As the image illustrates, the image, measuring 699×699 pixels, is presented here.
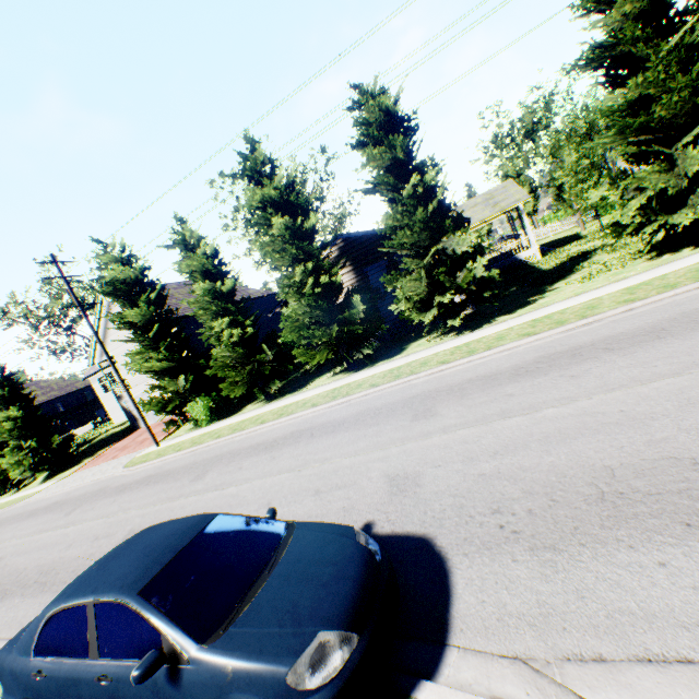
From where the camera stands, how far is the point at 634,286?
34.9ft

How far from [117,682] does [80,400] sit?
7342 centimetres

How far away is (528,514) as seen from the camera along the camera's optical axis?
14.2ft

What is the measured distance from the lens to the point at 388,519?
5.46m

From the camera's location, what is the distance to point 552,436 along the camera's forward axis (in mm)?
5617

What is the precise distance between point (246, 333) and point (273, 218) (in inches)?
251

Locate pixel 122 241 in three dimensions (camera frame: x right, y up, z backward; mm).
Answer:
(-13202, 6267, -20359)

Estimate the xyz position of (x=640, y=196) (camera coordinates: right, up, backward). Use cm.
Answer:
(1001, 528, -1202)

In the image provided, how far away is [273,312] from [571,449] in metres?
18.9

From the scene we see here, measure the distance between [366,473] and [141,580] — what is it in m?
4.30

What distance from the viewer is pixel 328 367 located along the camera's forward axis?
21047 mm

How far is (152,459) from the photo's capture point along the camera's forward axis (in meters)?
17.7

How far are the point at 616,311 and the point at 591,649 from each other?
9.13 metres

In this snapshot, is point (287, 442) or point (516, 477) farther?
point (287, 442)

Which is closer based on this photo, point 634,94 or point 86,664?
point 86,664

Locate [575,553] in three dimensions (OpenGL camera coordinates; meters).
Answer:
(2.34, -2.11, -3.62)

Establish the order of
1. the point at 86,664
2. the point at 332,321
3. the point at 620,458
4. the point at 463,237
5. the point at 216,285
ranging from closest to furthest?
the point at 86,664 < the point at 620,458 < the point at 463,237 < the point at 332,321 < the point at 216,285

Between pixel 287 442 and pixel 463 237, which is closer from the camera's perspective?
pixel 287 442

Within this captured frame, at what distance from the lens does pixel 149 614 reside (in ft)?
10.7

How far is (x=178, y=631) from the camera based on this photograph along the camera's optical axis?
312 centimetres

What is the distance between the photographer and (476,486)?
526 centimetres

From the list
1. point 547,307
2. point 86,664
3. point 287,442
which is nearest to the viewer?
point 86,664

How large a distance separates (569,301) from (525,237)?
1593cm
